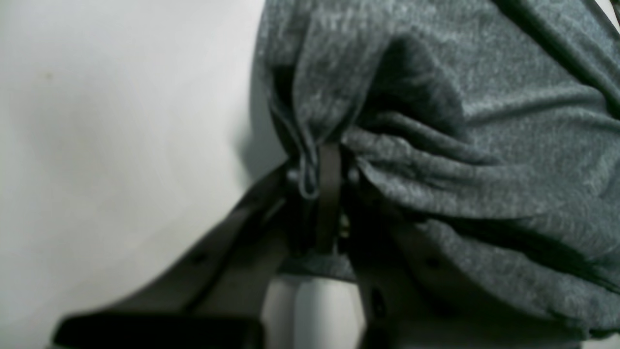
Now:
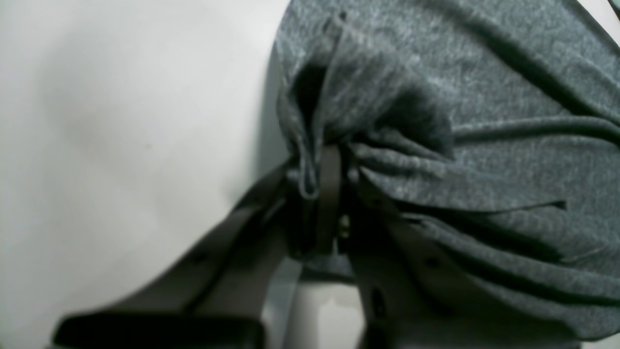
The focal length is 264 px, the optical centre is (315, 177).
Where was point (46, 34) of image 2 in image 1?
out of view
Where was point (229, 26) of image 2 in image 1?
out of view
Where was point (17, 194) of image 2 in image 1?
out of view
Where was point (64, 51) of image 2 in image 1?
out of view
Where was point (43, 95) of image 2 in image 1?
out of view
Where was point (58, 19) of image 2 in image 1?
out of view
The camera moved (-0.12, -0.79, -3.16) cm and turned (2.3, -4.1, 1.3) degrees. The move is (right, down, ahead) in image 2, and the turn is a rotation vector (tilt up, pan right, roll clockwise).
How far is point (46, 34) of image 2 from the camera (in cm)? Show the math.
Match in image 1: out of view, so can't triangulate
Depth by eye ≈ 14.0 cm
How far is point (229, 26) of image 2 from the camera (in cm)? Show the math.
Match in image 1: out of view, so can't triangulate
Depth by eye ≈ 15.6 cm
